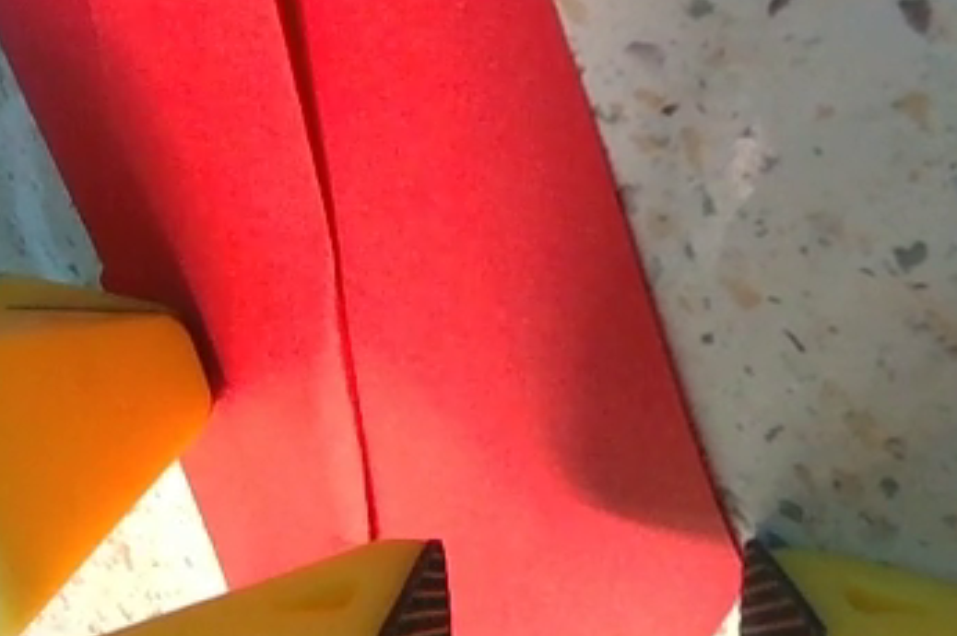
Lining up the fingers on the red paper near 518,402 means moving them 0.8cm left and 0.8cm up.
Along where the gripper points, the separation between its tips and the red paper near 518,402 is 1.6cm.
